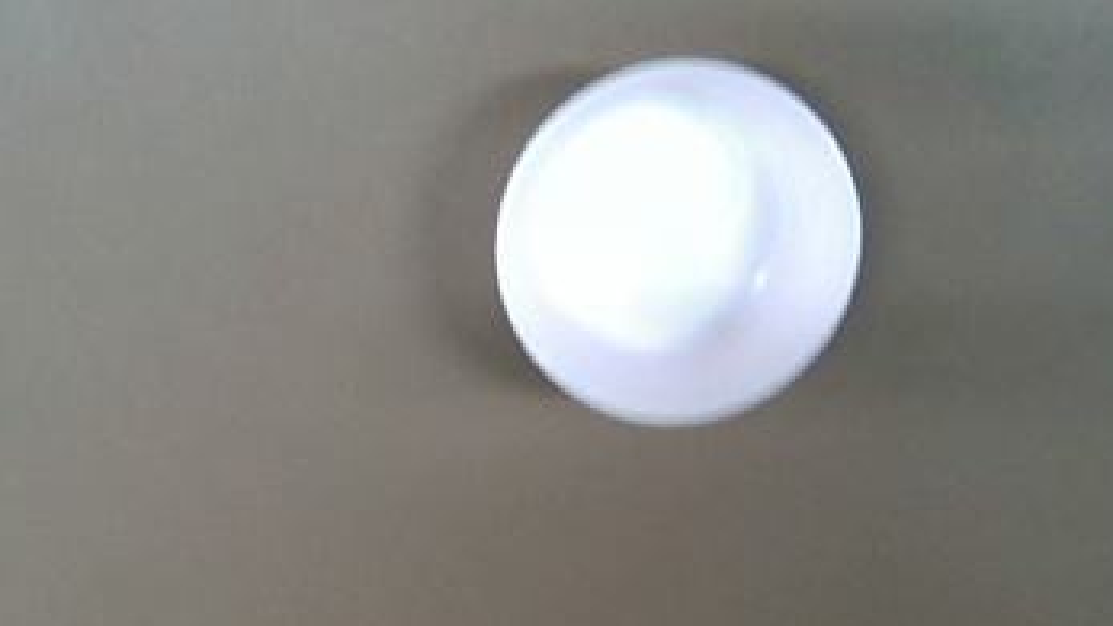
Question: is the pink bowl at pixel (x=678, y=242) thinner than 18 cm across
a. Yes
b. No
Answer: a. Yes

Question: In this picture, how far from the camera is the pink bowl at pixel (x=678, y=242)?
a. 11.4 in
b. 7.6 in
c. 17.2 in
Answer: c. 17.2 in

